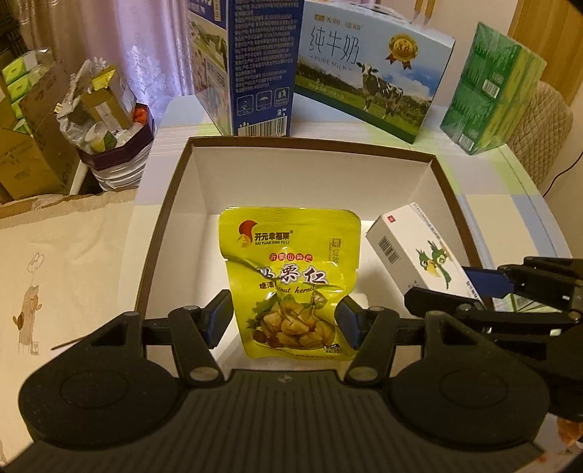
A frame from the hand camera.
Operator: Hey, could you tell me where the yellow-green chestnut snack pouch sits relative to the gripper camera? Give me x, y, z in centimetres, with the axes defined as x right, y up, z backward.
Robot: (0.3, -1.6, -14.3)
